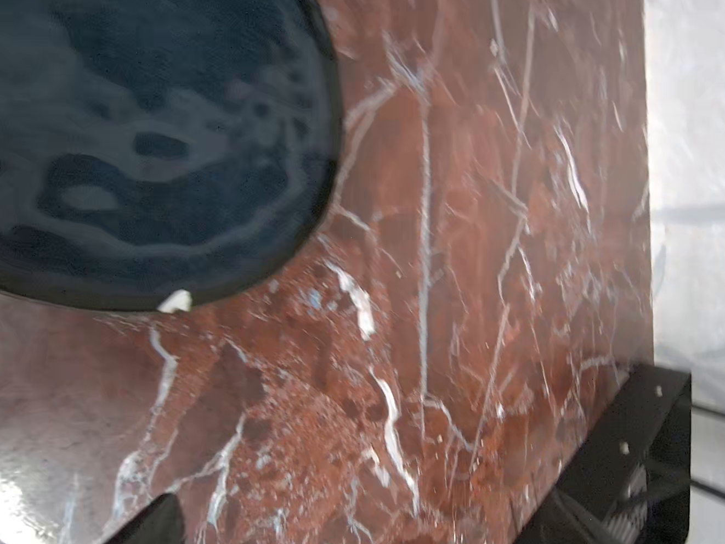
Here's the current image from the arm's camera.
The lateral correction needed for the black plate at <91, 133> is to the left.
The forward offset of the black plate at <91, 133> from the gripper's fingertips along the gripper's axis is 0.092m.
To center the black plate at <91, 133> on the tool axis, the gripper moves 0.104m to the left and 0.079m up.
